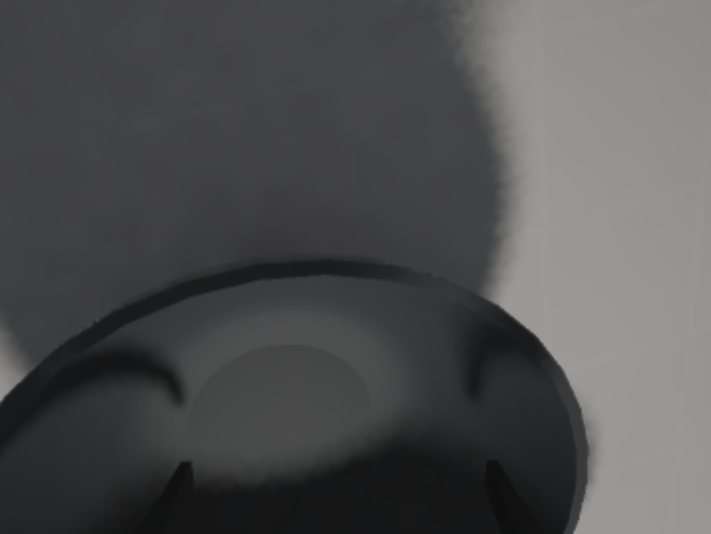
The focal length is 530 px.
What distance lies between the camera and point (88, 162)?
0.125 metres

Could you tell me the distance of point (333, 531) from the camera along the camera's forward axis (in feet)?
0.559

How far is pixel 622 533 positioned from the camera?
0.723 ft

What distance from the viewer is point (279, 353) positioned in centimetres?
14.9

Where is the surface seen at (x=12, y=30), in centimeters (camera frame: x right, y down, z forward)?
(-7.2, -4.9, 11.2)

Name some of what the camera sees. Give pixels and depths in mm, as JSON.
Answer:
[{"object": "bowl", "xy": [293, 493], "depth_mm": 168}]

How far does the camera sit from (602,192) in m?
0.159

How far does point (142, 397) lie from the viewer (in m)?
0.140

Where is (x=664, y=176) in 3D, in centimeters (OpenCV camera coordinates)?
(9.2, -2.6, 16.2)

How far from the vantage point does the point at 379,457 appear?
170 millimetres

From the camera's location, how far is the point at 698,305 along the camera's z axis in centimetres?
18.4
